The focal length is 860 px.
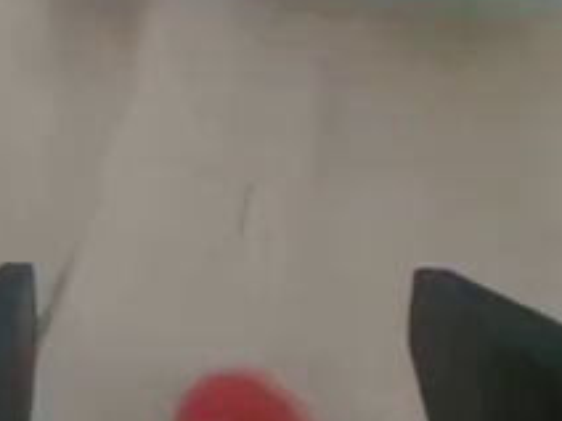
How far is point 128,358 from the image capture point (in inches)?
7.23

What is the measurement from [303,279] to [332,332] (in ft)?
0.044

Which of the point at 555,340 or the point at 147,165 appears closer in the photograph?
the point at 555,340

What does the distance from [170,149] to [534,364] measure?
13.5cm

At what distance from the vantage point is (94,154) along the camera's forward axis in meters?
0.204

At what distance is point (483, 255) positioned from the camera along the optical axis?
8.14 inches

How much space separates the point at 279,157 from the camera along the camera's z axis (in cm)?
21.1

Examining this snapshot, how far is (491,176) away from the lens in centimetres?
21.7

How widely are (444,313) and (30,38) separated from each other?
152 millimetres

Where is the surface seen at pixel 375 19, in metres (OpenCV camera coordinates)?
(0.024, -0.051, 0.234)

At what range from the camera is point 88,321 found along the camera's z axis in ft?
0.610

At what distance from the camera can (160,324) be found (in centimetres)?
18.8

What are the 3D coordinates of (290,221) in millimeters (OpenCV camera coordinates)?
(1, 2, 204)

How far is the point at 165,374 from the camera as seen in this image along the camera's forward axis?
183 millimetres

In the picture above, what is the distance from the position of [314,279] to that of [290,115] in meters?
0.044

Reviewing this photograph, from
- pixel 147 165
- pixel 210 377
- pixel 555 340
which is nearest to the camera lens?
pixel 555 340

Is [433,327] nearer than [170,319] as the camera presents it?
Yes

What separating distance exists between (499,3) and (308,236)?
0.090 m

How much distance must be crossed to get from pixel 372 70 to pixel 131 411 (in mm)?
106

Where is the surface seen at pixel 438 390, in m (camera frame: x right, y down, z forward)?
(0.018, 0.021, 0.105)

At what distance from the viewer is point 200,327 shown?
189 millimetres

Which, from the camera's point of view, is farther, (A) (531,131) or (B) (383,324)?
(A) (531,131)

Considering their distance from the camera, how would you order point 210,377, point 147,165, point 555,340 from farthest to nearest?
point 147,165 > point 210,377 > point 555,340
